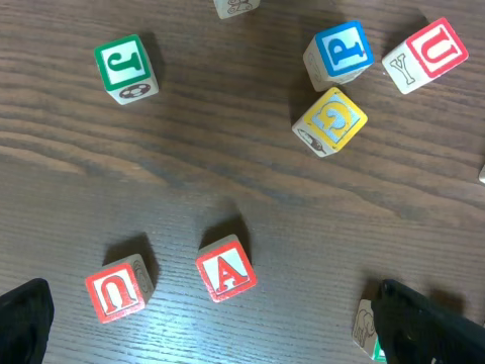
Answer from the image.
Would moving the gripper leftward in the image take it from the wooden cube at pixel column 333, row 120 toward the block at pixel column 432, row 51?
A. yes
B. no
B.
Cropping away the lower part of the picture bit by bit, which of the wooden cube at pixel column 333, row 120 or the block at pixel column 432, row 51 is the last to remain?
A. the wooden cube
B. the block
B.
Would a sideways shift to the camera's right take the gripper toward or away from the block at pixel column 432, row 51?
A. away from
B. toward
B.
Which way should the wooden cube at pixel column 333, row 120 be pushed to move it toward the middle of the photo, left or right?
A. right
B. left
B.
